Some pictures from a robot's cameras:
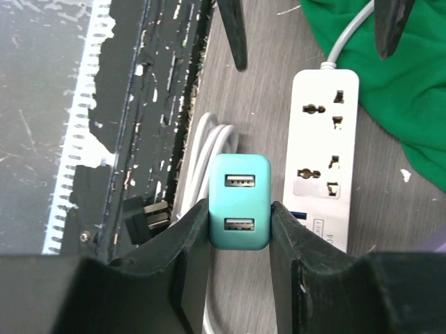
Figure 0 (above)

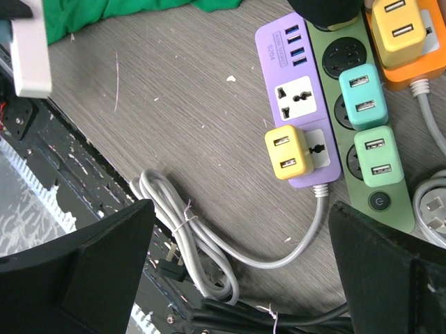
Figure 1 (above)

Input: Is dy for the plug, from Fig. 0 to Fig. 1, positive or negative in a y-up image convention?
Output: positive
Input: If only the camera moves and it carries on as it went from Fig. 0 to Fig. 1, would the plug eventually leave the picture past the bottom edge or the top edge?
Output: the top edge
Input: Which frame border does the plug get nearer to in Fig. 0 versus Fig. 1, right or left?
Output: left
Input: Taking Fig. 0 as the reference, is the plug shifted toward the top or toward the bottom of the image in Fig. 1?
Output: toward the top
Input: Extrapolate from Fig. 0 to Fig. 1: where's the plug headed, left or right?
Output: right
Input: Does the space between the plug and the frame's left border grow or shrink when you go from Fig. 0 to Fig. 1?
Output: grow
